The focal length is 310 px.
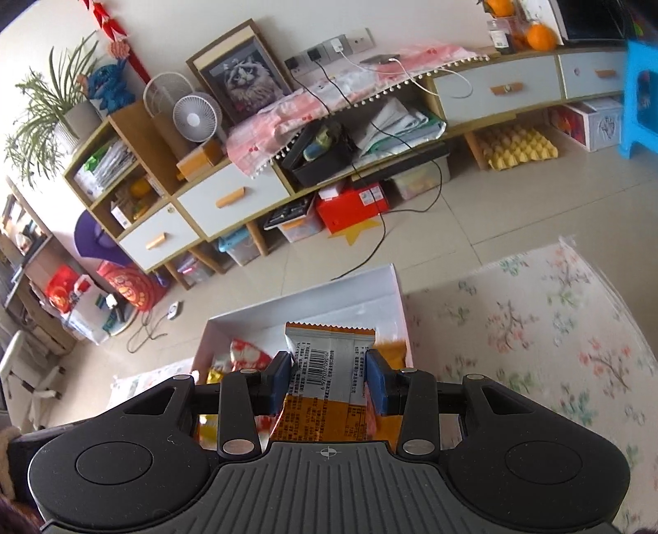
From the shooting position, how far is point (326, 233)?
3.597ft

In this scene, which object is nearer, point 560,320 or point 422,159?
point 560,320

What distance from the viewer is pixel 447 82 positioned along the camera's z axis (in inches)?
27.32

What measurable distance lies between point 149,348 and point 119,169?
0.76 metres

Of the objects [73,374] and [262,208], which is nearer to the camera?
[262,208]

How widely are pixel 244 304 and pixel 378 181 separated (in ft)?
2.05

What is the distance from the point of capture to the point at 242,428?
2.49 inches

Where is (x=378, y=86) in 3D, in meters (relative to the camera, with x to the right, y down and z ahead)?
(0.138, -0.559, 0.732)

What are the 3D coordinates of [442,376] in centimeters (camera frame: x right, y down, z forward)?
(10.1, 8.3, 25.3)

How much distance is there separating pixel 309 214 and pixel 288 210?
0.08 m

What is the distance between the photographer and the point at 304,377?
11.9cm

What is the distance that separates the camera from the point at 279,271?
108.2cm

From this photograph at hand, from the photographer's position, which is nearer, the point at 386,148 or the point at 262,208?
the point at 386,148

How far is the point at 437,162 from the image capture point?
91.1 centimetres

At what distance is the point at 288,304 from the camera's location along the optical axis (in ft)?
1.18

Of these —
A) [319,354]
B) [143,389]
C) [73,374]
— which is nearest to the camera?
[319,354]

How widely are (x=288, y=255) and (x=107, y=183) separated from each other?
77.0 centimetres

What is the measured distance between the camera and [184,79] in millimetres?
854

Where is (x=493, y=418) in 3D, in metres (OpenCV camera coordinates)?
(0.040, 0.033, 0.062)

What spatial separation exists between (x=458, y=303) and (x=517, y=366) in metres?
0.09

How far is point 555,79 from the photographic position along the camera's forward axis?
0.62 metres

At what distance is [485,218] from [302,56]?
81.6 cm

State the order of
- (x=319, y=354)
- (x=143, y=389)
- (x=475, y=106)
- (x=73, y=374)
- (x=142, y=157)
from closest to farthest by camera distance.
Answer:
(x=319, y=354), (x=143, y=389), (x=475, y=106), (x=142, y=157), (x=73, y=374)
